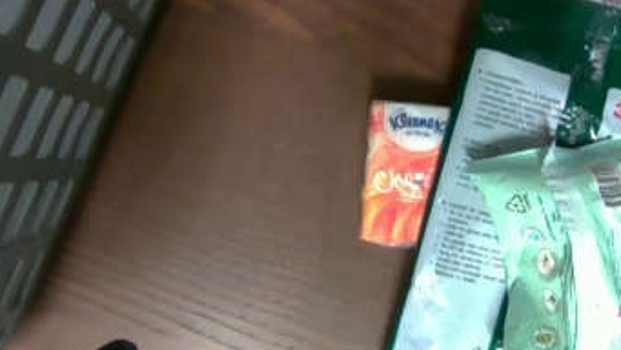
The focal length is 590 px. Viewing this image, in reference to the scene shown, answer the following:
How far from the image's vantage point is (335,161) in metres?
0.336

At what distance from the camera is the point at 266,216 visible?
33.7 centimetres

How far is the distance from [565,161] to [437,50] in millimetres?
104

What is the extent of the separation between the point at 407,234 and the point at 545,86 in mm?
103

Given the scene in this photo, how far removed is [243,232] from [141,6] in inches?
5.09

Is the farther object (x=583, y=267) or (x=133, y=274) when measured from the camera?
(x=133, y=274)

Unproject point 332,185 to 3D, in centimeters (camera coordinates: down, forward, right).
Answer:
(0.6, 33.6, 1.3)

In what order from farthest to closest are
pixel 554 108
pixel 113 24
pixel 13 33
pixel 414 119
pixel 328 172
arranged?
pixel 328 172
pixel 414 119
pixel 554 108
pixel 113 24
pixel 13 33

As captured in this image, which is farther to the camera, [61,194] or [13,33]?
[61,194]

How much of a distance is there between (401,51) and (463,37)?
37 millimetres

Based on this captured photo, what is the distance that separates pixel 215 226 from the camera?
0.338 metres

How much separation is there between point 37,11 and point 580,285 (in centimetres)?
24.3

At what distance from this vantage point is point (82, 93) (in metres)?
0.261

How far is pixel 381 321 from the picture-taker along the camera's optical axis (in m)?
0.332

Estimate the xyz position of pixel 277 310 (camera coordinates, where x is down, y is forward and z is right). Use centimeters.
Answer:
(7.5, 33.5, -1.7)

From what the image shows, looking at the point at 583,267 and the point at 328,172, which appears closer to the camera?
the point at 583,267

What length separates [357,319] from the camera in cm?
33.3

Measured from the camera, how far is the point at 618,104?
27.5cm

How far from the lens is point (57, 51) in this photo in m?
0.217

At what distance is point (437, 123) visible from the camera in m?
0.301

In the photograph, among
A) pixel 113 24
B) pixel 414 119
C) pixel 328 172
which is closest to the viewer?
pixel 113 24

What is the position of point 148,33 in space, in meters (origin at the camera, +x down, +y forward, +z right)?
(-0.079, 0.341, -0.089)

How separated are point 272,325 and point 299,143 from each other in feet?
0.336
